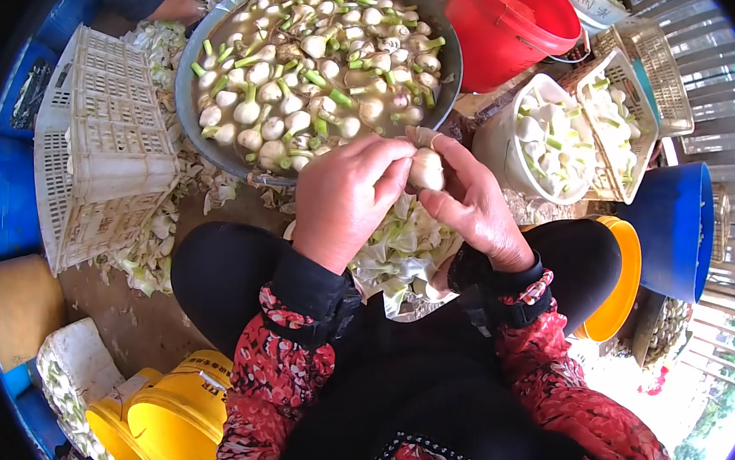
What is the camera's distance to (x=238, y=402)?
0.204m

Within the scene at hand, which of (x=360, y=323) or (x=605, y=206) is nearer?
(x=360, y=323)

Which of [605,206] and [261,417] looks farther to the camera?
[605,206]

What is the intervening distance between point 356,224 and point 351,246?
19 millimetres

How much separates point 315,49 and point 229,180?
1.210 ft

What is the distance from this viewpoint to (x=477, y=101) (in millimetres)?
679

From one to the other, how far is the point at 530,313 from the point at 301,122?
48.0cm

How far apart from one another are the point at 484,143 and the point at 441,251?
0.946 feet

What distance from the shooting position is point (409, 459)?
132 mm

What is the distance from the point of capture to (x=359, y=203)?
0.206m

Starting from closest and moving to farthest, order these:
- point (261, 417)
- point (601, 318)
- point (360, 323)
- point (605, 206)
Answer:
point (261, 417) < point (360, 323) < point (601, 318) < point (605, 206)

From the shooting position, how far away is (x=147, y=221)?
0.513m

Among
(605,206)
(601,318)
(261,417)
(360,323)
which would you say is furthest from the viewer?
(605,206)

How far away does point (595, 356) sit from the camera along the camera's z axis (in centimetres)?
79.2

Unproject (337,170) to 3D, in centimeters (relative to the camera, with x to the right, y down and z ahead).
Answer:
(-2.3, -4.5, 19.9)

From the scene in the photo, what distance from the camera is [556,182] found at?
434 mm

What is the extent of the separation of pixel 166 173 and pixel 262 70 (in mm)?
294

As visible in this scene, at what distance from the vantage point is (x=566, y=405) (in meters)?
0.142

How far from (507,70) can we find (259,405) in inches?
31.12

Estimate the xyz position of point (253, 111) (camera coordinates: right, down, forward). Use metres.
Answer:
(-0.228, -0.234, 0.459)

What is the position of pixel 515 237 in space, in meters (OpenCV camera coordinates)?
(0.144, 0.007, 0.233)

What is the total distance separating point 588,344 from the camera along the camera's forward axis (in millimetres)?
795
